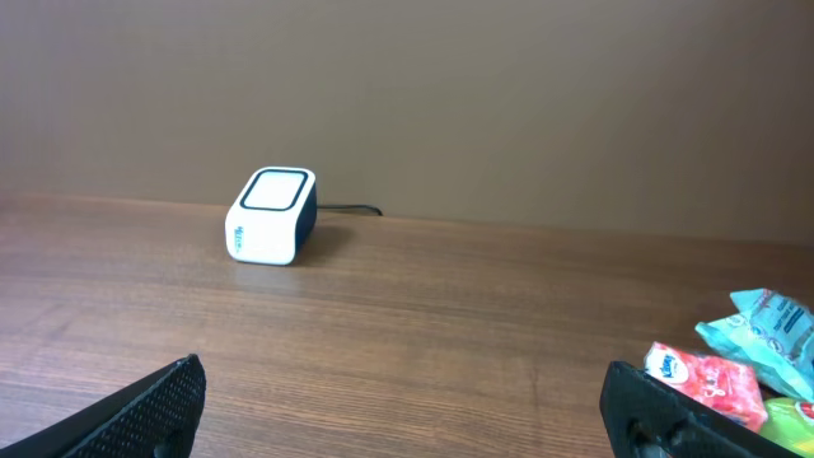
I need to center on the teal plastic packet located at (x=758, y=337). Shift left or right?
Right for the teal plastic packet located at (x=758, y=337).
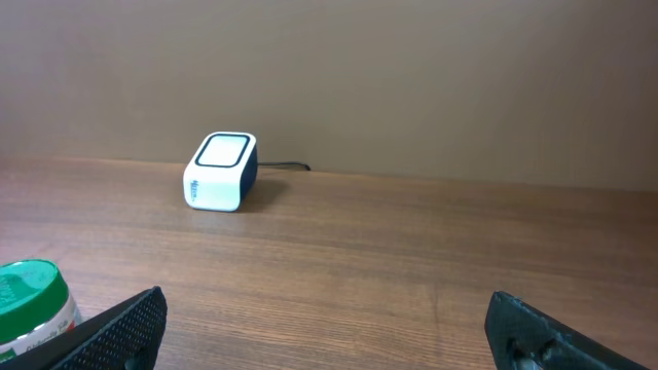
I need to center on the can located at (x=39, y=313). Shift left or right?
Left for the can located at (x=39, y=313).
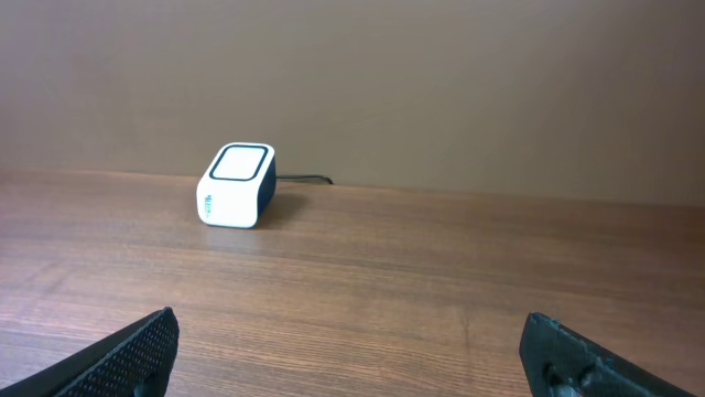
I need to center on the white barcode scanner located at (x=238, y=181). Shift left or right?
Left for the white barcode scanner located at (x=238, y=181).
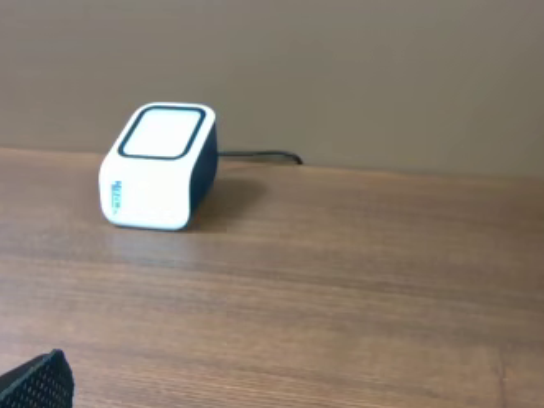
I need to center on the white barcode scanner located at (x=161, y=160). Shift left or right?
Left for the white barcode scanner located at (x=161, y=160).
